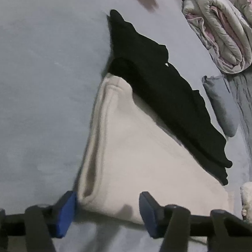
viewer distance to the spot at pixel (116, 30) = 281 millimeters
the spot at pixel (241, 184) or the folded cream fleece garment @ (138, 161) farther away = The spot at pixel (241, 184)
depth at the rolled grey-and-pink quilt @ (225, 29) = 1042 millimeters
camera-to-spot at pixel (19, 194) distance = 114 millimeters
